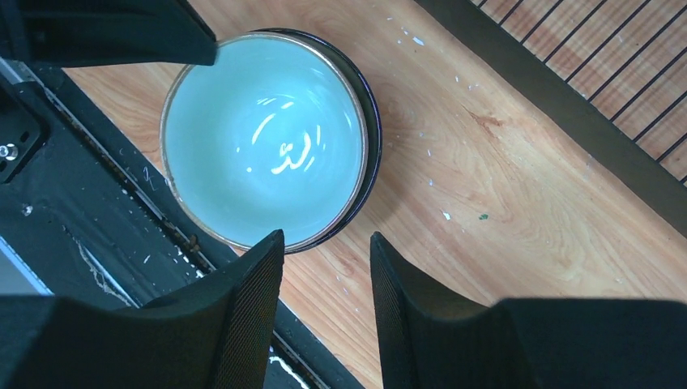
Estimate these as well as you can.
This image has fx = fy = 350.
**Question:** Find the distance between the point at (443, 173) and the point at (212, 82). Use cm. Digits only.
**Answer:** 16.3

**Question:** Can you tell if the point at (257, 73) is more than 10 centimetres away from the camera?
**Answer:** Yes

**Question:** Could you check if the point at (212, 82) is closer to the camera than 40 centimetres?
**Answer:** Yes

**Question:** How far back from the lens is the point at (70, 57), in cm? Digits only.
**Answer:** 15.0

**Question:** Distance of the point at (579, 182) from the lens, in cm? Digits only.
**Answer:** 23.3

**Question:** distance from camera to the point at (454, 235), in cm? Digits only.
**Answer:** 25.0

